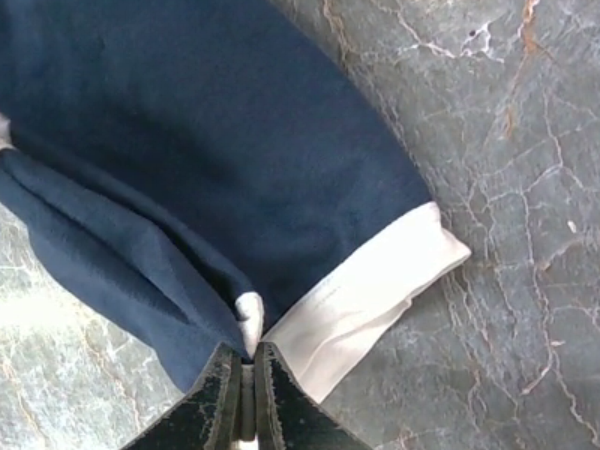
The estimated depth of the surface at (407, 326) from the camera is 16.3cm.
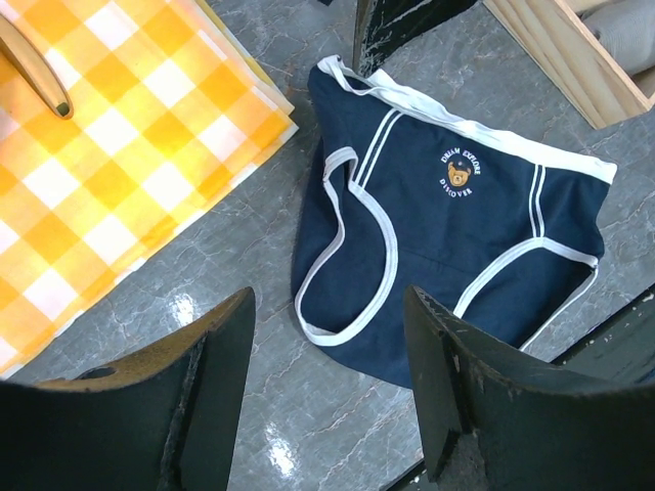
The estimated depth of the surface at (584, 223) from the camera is 32.8cm.
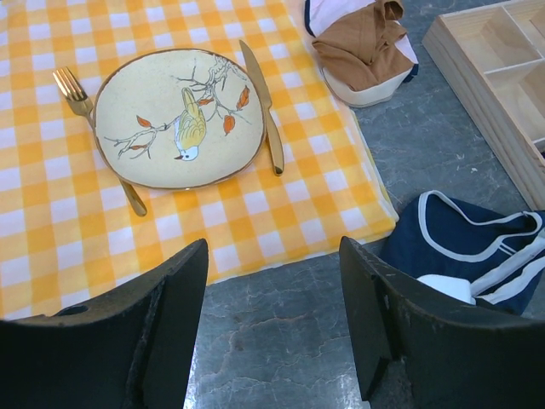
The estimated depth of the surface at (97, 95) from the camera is 38.9cm.
